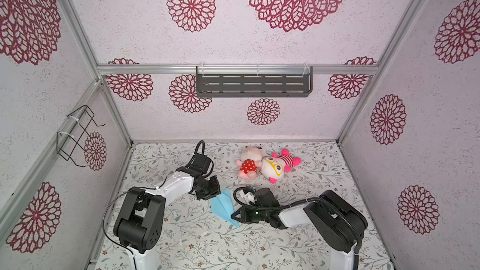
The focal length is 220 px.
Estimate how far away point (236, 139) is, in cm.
127.9
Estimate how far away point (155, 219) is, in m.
0.50
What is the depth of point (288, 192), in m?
1.03
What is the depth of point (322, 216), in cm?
53.4
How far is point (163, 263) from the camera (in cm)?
83.5
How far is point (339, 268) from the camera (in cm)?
60.4
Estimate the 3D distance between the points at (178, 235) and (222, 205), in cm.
21.9
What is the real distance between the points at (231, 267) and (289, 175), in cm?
51.1
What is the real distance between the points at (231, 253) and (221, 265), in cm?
5.7
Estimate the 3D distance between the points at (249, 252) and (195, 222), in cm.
24.6
